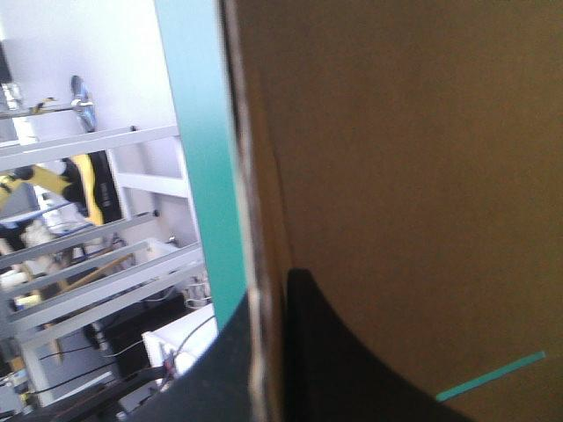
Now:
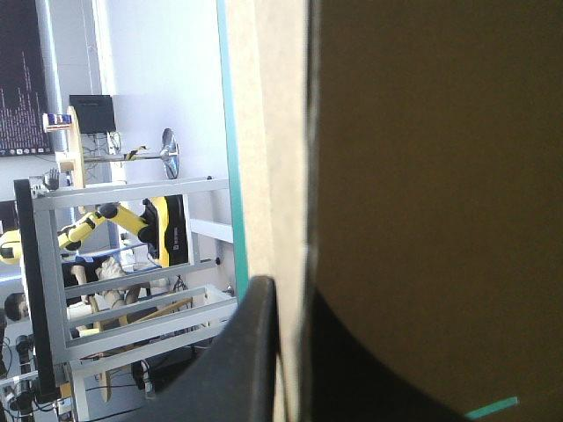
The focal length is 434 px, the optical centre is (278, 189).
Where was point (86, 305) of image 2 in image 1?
[18, 273]
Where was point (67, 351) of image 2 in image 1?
[11, 325]
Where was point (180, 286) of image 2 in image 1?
[118, 241]
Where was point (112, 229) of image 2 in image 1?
[31, 190]
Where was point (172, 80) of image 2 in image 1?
[74, 19]
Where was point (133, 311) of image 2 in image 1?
[72, 274]
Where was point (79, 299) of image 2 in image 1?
[9, 268]
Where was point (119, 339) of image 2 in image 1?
[64, 306]
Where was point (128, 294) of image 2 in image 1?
[63, 255]
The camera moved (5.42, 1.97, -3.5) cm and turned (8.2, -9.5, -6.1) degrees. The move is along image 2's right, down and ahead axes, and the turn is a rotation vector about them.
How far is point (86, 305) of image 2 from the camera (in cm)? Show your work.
In image 1: (18, 273)
Lens distortion: small
Without the rotation = (18, 273) rotated by (-8.2, 9.5, 6.1) degrees = (91, 306)
Parallax in x = 91 - 86 = 5 px, too small to triangulate
Depth ≈ 304.0 cm
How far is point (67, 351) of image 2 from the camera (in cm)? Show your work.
In image 1: (11, 325)
Lens distortion: small
Without the rotation = (11, 325) rotated by (-8.2, 9.5, 6.1) degrees = (76, 356)
Parallax in x = 76 - 67 = 9 px, too small to triangulate
Depth ≈ 187.6 cm
